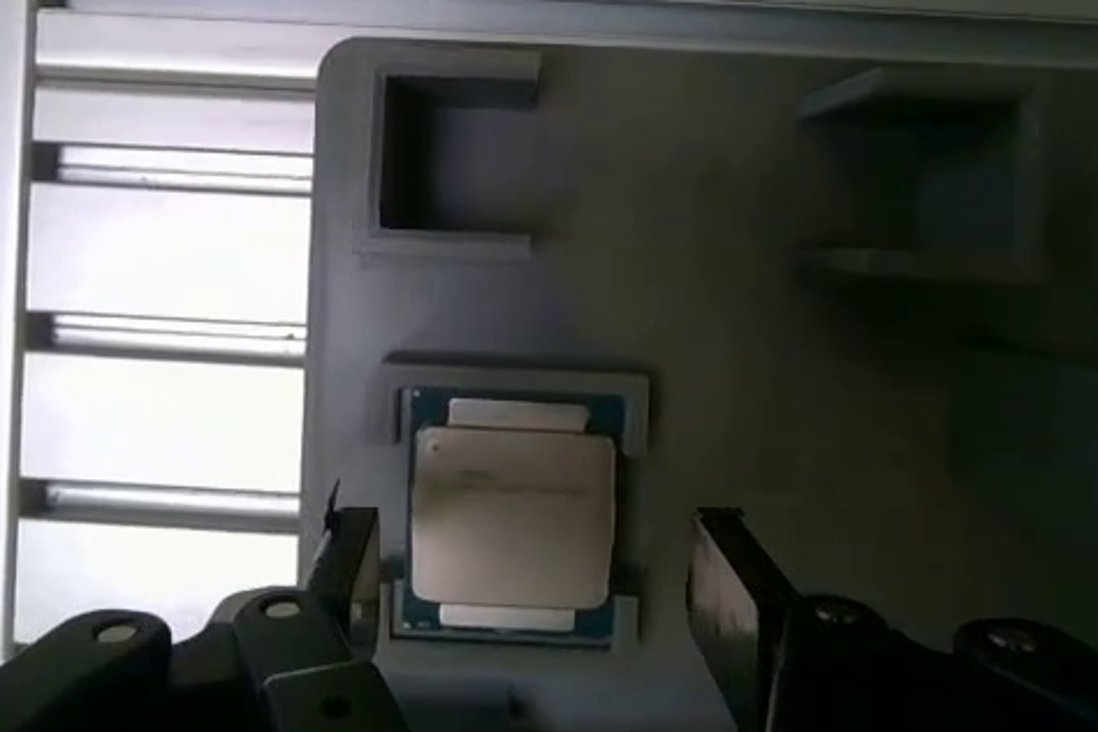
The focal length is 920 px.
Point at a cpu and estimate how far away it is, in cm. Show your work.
Position in the image: (515, 520)
Endpoints: (512, 641), (523, 391)
Size in the image = sqrt((523 - 512)**2 + (641 - 391)**2) = 250 px
Actual size ~ 5.5 cm
Distance from the camera = focal length * actual size / size in the image = 920 * 5.5 / 250 = 20.2 cm
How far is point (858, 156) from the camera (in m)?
0.20
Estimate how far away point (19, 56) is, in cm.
21.0
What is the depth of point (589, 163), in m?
0.20
